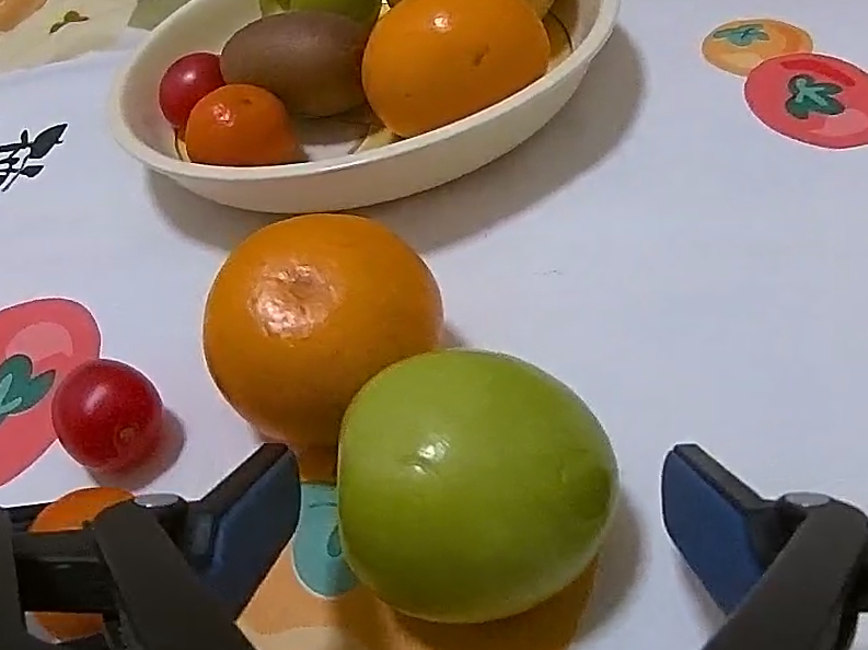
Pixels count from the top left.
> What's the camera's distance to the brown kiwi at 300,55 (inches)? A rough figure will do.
11 inches
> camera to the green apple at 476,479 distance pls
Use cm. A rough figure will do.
12 centimetres
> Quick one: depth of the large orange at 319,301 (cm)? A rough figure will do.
18 centimetres
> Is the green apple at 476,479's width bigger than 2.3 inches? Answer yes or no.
No
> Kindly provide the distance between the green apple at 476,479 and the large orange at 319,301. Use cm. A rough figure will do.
7 centimetres
